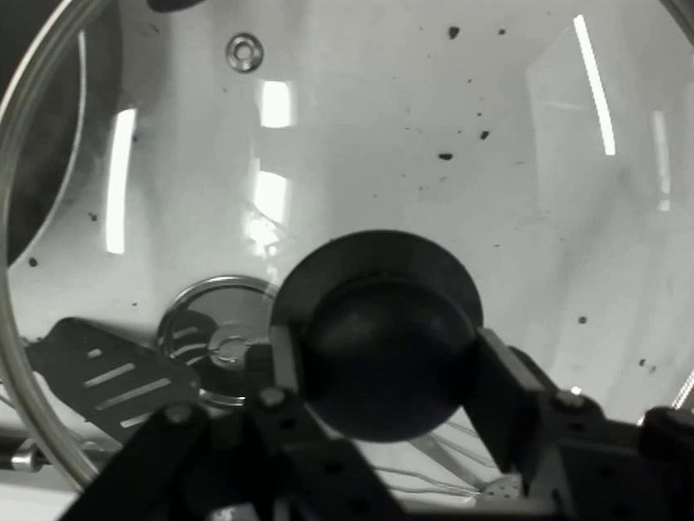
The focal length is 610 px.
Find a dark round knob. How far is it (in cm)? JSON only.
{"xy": [389, 335], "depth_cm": 15.2}
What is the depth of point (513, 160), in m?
0.343
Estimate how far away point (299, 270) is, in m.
0.174
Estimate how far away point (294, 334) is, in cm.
16.2
